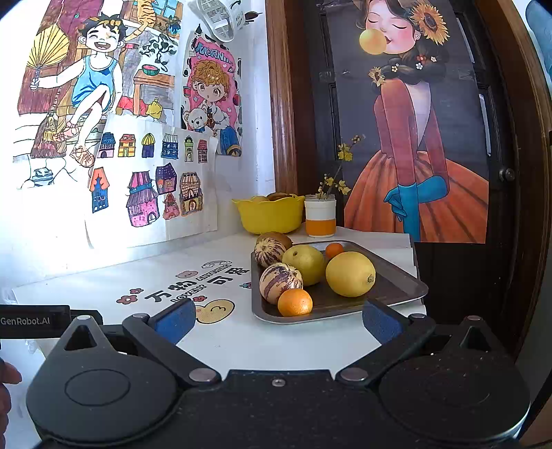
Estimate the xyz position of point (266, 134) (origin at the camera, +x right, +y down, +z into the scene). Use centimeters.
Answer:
(-4.1, -32.8, 77.3)

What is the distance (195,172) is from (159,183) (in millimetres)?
111

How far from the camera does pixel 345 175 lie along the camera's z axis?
0.894 meters

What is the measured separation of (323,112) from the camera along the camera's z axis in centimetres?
87.3

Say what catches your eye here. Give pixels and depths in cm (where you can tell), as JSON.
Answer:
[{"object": "metal tray", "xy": [397, 294]}, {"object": "yellow pear-like fruit", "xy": [305, 263], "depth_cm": 29.9}, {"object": "kiwi", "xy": [277, 236]}, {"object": "big lemon", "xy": [350, 274], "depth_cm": 26.4}, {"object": "poster", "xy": [414, 138], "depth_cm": 76.6}, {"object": "yellow bowl", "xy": [269, 214], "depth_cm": 61.8}]

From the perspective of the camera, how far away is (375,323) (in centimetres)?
10.7

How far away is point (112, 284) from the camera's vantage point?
1.042 feet

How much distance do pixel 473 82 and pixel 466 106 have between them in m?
0.117

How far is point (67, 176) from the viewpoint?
30.1 centimetres

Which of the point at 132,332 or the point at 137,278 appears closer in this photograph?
the point at 132,332

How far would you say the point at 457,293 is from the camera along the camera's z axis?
0.805m

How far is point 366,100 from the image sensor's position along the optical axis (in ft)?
2.622

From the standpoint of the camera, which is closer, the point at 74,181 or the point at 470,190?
the point at 74,181

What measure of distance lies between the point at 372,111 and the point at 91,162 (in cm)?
86.3

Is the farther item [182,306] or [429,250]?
[429,250]

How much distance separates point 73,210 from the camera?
31.8cm

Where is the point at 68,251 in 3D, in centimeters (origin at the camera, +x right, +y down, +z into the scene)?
(-34.0, 2.1, 31.2)

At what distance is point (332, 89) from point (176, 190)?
0.697 meters
